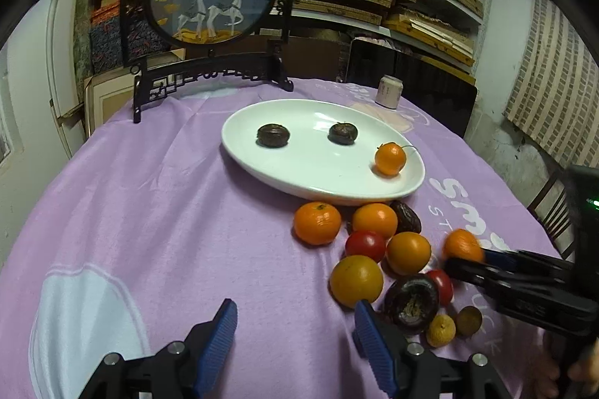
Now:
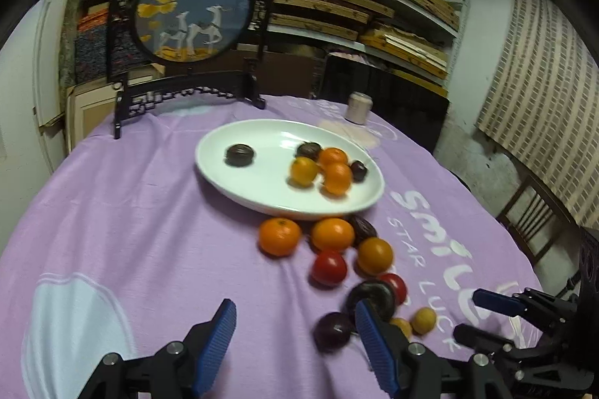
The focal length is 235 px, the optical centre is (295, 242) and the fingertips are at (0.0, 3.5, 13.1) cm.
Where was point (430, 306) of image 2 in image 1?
[474, 305]
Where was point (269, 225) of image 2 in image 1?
[306, 210]
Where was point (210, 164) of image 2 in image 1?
[238, 145]
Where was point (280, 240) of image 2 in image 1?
[319, 226]
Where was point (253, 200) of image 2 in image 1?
[289, 183]
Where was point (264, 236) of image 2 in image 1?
[301, 223]
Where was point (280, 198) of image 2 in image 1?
[319, 181]
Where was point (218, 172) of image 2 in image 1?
[249, 153]
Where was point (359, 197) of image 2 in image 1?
[400, 182]
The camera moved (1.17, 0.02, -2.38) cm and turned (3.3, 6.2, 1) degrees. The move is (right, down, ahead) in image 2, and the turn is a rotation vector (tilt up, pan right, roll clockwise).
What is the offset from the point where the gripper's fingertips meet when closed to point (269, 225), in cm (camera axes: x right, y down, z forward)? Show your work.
Same point in image 1: (306, 210)
Lens distortion: small
Without the rotation = (306, 210) rotated by (-3.3, -6.2, -1) degrees = (280, 224)
Disparity in x = 280 - 269 = 11 px
Pixels from centre = 280 - 295 = -15 px
Depth = (focal length × move right - pixels from centre × move ahead) / disparity = (235 × 1.17 - (-15) × (-2.38)) / 11 = (274.95 - 35.7) / 11 = 239.25 / 11 = 21.8 cm
Right of the camera = (x - centre x) × depth / focal length = (269 - 295) × 21.8 / 235 = -2.4 cm
Down from the camera = (y - centre y) × depth / focal length = (225 - 242) × 21.8 / 235 = -1.6 cm
Offset = (right, down, depth) - fingertips = (-2.4, -1.6, 21.8) - (0.0, 3.5, 13.1) = (-2.4, -5.1, 8.7) cm
Between the fingers? no
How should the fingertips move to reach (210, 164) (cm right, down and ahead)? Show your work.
Same point in image 1: (238, 145)
Lens distortion: small
Without the rotation = (238, 145) rotated by (-3.3, -6.2, -1) degrees = (210, 159)
Disparity in y = 159 - 164 = -5 px, too small to triangulate
Estimated depth ≈ 27.2 cm
Right of the camera ≈ -10.7 cm
Down from the camera ≈ -9.8 cm
Offset = (right, down, depth) - fingertips = (-10.7, -9.8, 27.2) - (0.0, 3.5, 13.1) = (-10.7, -13.3, 14.1) cm
Between the fingers? no
